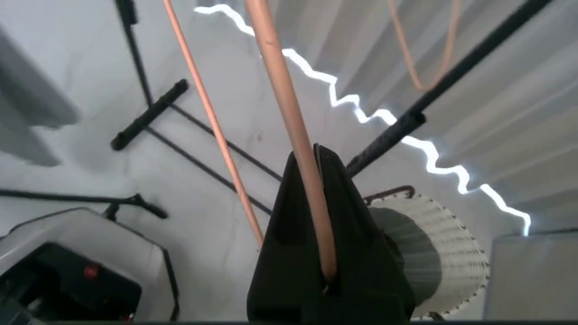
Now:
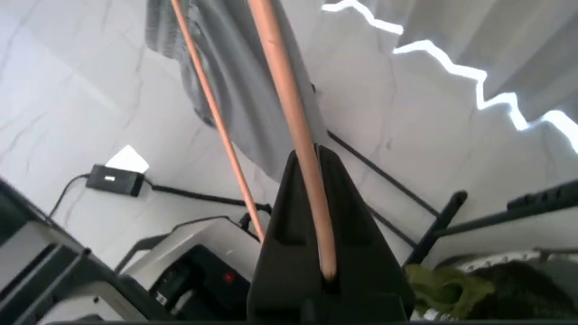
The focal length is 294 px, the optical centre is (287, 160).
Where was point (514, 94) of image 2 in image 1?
[357, 95]
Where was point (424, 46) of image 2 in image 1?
[287, 53]
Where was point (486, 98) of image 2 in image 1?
[337, 98]
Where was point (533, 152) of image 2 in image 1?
[371, 141]
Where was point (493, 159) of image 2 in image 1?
[344, 147]
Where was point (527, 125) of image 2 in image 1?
[366, 120]
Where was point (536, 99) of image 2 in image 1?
[370, 99]
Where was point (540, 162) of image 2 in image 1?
hidden
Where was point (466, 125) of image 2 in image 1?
[323, 120]
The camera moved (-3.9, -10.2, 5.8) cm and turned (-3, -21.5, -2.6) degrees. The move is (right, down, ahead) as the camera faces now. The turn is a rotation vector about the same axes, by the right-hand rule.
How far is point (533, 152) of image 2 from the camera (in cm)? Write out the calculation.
Match in image 1: (371, 141)
Lens distortion: small
Corrected for the turn = (371, 141) rotated by (3, 21.5, 2.6) degrees = (514, 127)
Shift in y = 127 - 152 = -25 px
Pixels from centre = 127 - 160 = -33 px
Depth = (focal length × move down - pixels from centre × move ahead) / shift = (294 × (-10.2) - (-33) × 5.8) / (-25) = (-2998.8 - (-191.4)) / (-25) = -2807.4 / (-25) = 112.3 cm
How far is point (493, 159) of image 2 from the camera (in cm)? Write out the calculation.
Match in image 1: (344, 147)
Lens distortion: small
Corrected for the turn = (344, 147) rotated by (3, 21.5, 2.6) degrees = (476, 134)
Shift in y = 134 - 159 = -25 px
Pixels from centre = 134 - 160 = -26 px
Depth = (focal length × move down - pixels from centre × move ahead) / shift = (294 × (-10.2) - (-26) × 5.8) / (-25) = (-2998.8 - (-150.8)) / (-25) = -2848 / (-25) = 113.9 cm
